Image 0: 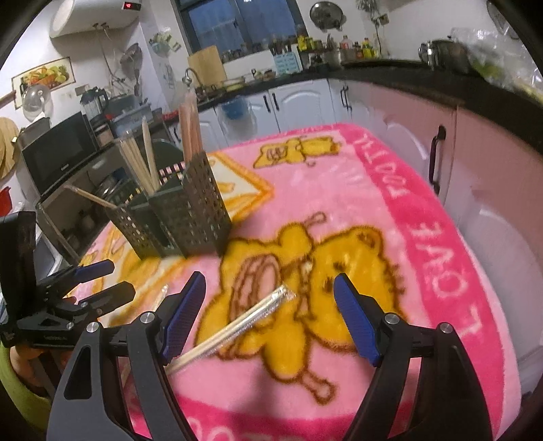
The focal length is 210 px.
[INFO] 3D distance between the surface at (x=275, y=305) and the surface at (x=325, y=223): 12 cm
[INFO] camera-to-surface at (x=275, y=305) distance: 19 cm
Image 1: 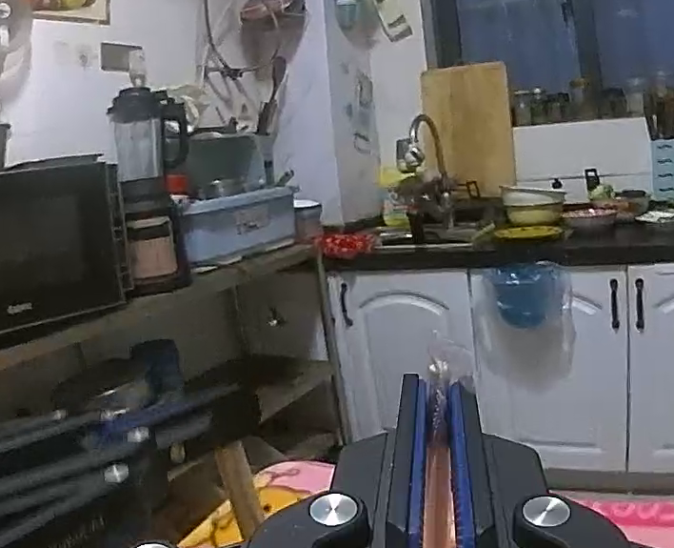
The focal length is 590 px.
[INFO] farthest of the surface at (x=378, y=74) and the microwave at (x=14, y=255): the surface at (x=378, y=74)
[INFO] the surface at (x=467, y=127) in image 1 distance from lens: 192 cm
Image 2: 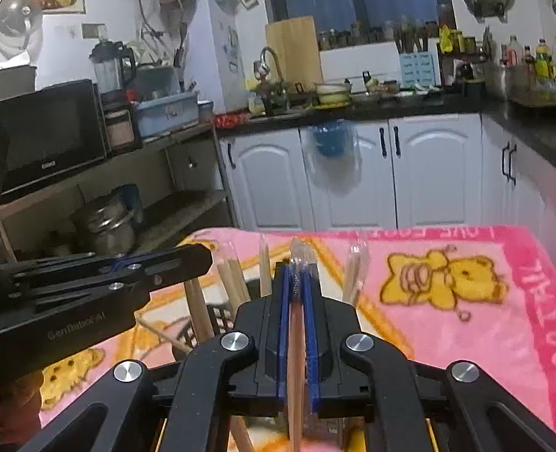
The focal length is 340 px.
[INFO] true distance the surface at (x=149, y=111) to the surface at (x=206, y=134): 39 cm
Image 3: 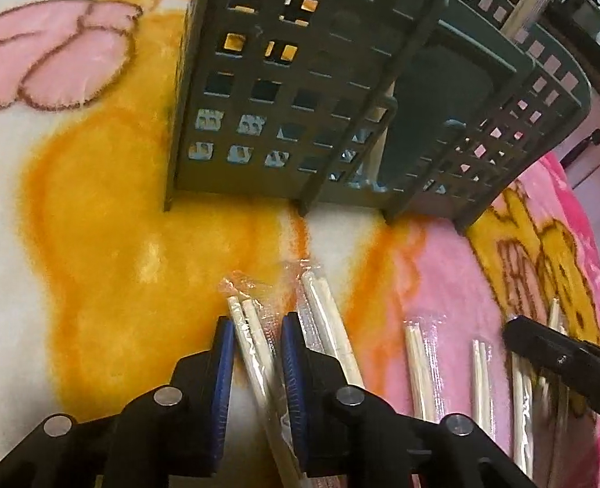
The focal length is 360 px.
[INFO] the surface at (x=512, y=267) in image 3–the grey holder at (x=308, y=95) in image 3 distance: 19 cm
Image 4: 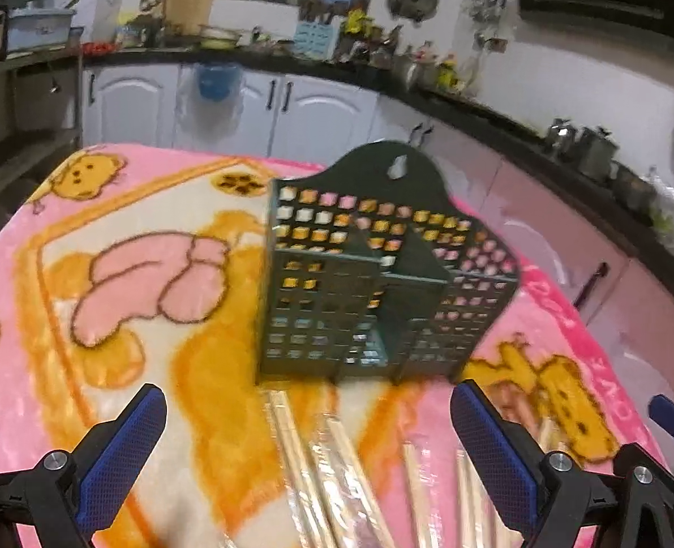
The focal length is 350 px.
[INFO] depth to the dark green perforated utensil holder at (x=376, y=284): 20 cm
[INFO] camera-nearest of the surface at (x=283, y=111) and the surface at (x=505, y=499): the surface at (x=505, y=499)
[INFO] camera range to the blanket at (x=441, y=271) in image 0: 16 cm
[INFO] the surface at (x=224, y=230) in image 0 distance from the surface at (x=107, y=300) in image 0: 19 cm
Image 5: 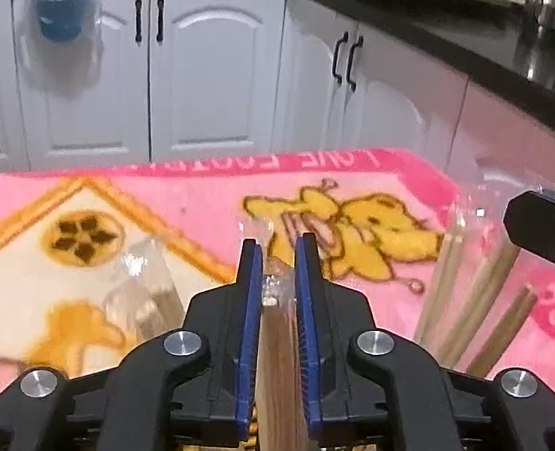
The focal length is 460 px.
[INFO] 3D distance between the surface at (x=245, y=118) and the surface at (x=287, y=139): 17 cm
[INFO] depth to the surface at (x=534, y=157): 54 cm
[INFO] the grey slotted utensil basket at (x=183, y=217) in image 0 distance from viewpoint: 24 cm
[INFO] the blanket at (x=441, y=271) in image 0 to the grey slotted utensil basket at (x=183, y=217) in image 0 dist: 30 cm
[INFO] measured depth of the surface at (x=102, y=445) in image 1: 17 cm
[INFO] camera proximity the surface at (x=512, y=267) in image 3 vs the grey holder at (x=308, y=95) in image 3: the grey holder at (x=308, y=95) in image 3
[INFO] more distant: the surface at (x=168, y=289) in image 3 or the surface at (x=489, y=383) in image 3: the surface at (x=489, y=383) in image 3
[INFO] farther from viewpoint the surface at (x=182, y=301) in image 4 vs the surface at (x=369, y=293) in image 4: the surface at (x=182, y=301) in image 4
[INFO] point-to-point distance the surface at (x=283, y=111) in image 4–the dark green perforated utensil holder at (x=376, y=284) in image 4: 131 cm
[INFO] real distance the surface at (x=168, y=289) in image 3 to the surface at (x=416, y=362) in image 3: 10 cm
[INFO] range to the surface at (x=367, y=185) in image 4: 24 cm
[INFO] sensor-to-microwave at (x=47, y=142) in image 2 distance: 82 cm
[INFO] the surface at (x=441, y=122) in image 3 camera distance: 13 cm
